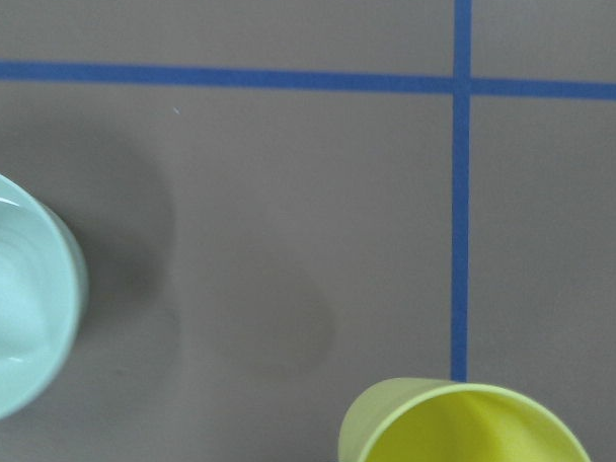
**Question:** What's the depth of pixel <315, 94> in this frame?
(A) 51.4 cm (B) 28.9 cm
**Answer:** (B) 28.9 cm

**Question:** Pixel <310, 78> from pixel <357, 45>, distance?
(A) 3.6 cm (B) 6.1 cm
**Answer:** (A) 3.6 cm

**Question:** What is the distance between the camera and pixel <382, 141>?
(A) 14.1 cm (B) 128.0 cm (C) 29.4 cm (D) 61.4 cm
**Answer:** (C) 29.4 cm

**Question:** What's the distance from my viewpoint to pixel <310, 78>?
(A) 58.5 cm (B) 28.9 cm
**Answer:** (B) 28.9 cm

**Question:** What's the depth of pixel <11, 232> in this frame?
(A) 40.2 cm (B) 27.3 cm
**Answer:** (B) 27.3 cm

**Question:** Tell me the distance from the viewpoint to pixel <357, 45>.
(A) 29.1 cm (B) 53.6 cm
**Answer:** (A) 29.1 cm

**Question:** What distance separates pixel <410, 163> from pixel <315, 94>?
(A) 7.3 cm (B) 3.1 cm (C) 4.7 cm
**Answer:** (A) 7.3 cm

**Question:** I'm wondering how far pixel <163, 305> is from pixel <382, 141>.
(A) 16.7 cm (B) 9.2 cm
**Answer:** (A) 16.7 cm

